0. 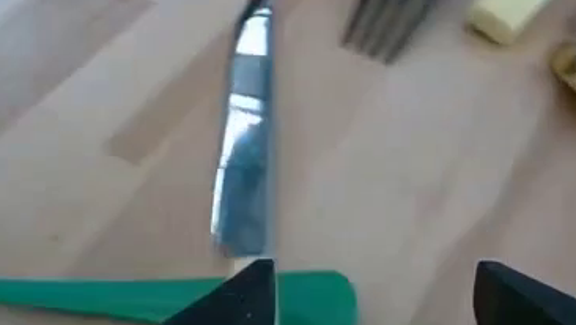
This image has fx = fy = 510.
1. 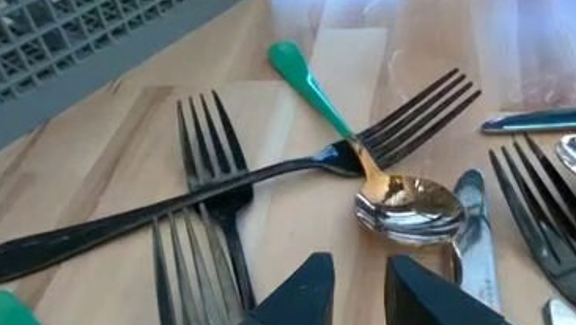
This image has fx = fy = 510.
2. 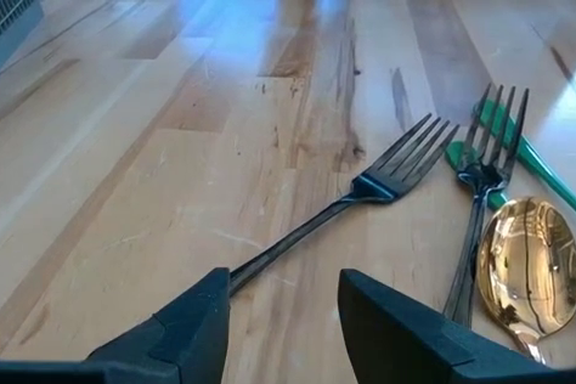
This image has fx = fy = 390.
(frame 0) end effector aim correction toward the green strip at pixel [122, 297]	Left 6.4 centimeters; down 2.1 centimeters.
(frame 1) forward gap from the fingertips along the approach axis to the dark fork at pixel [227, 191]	10.6 centimeters.
